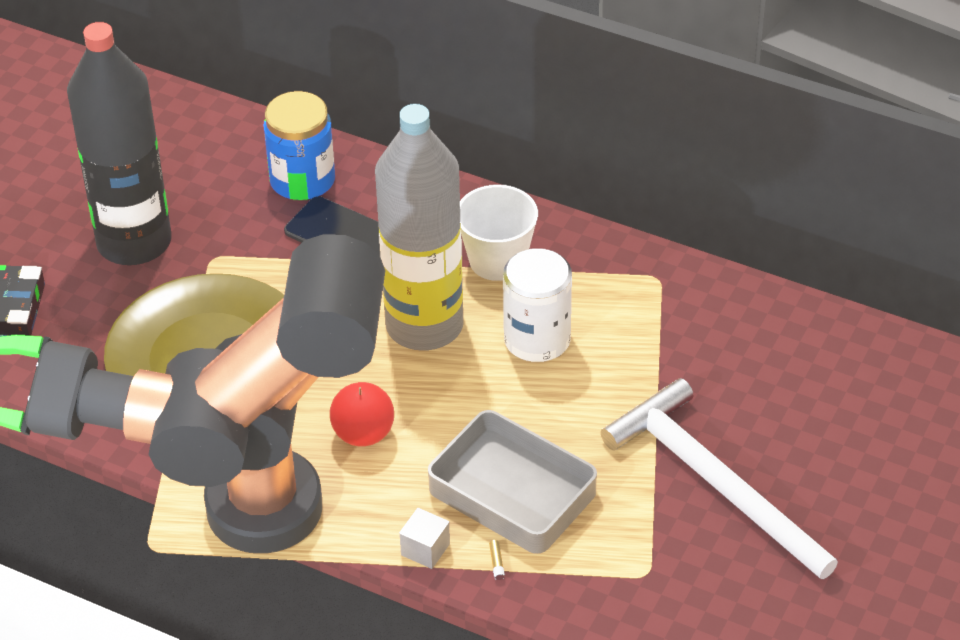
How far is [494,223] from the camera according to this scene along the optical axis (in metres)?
2.70

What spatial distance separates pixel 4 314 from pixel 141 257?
176 mm

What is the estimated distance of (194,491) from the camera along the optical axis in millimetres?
2476

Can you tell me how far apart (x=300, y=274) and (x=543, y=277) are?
0.40 m

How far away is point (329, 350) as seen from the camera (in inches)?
86.38

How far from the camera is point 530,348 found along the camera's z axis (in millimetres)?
2572

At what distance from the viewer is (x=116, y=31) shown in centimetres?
316.1

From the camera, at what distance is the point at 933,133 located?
262.5 centimetres

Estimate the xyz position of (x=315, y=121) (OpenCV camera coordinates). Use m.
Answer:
(-0.189, -0.228, 2.704)

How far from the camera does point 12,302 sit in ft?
8.62

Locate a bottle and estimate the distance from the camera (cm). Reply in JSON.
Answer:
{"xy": [420, 235], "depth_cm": 247.6}

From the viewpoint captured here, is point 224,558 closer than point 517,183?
No

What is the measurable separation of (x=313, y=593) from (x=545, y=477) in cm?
109.1

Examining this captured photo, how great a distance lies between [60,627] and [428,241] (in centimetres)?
62.8

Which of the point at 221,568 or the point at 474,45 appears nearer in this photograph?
the point at 474,45

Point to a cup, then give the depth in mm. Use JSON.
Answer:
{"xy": [496, 227], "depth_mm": 2707}

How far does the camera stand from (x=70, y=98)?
255.0 cm

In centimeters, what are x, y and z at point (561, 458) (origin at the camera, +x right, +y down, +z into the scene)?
(8.5, 14.5, 247.3)

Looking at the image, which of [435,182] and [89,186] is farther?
[89,186]
